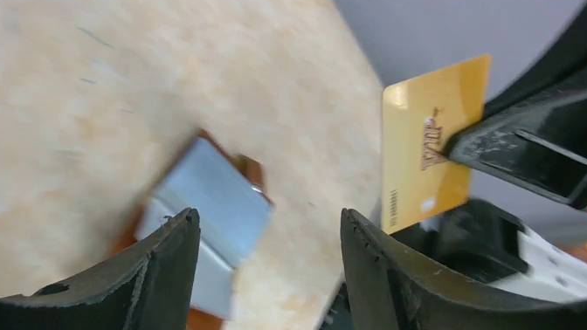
### how far do I still have to push forward to be even with the gold credit card @ 433,103
No need to be exact. Answer in a sentence.
The forward distance from the fingertips along the approach axis to the gold credit card @ 433,103 is 42 mm.

